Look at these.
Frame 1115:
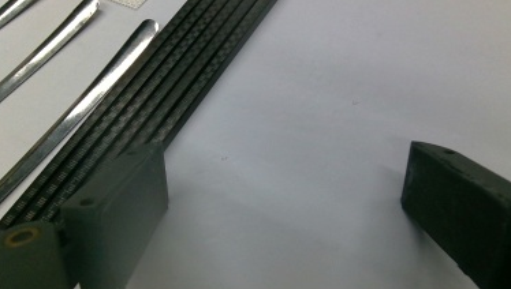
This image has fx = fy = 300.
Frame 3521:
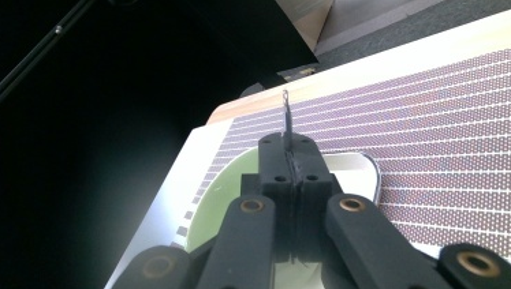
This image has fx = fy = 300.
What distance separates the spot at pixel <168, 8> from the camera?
54.1 inches
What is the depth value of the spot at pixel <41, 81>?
41.3 inches
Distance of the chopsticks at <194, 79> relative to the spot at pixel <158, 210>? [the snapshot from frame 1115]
2.2 inches
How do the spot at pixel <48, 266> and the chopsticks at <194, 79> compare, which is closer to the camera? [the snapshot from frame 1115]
The spot at pixel <48, 266>
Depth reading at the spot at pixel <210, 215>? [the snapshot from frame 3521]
10.5 inches
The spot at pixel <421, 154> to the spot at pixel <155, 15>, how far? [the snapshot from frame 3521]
54.5 inches
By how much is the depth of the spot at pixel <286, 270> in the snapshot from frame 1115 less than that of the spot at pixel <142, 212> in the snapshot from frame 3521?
45.1 inches
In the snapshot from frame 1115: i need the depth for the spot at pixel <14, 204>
3.9 inches
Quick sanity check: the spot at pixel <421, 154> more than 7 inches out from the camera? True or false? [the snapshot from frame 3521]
True
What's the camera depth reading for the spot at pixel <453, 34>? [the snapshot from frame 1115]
5.3 inches
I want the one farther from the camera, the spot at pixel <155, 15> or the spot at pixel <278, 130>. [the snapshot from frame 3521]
The spot at pixel <155, 15>
